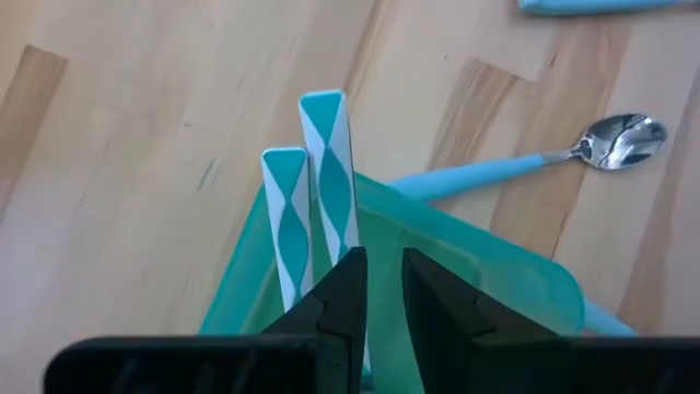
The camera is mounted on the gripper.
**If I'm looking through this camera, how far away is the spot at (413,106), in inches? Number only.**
7.6

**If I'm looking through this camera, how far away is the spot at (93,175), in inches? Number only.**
7.2

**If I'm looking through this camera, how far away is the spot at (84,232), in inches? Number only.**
7.1

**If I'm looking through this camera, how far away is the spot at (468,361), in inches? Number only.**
2.4

